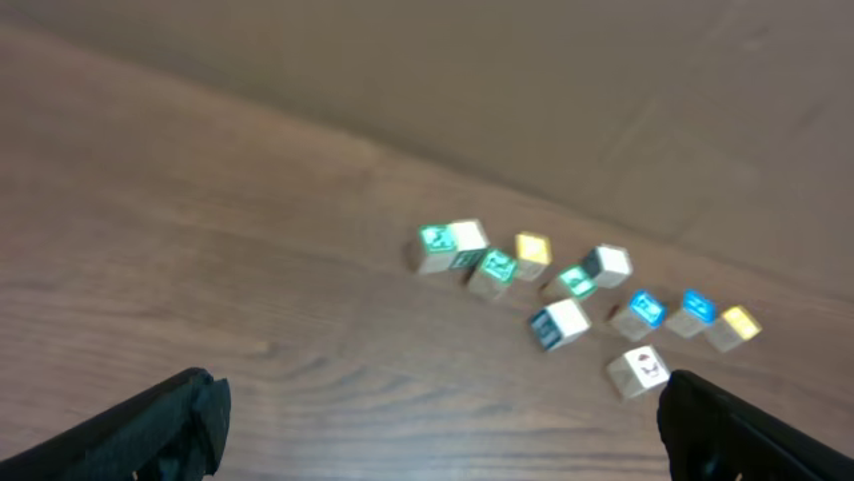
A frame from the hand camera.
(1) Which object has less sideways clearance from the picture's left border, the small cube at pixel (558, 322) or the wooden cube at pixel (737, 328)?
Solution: the small cube
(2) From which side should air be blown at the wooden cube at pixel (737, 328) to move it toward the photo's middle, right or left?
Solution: right
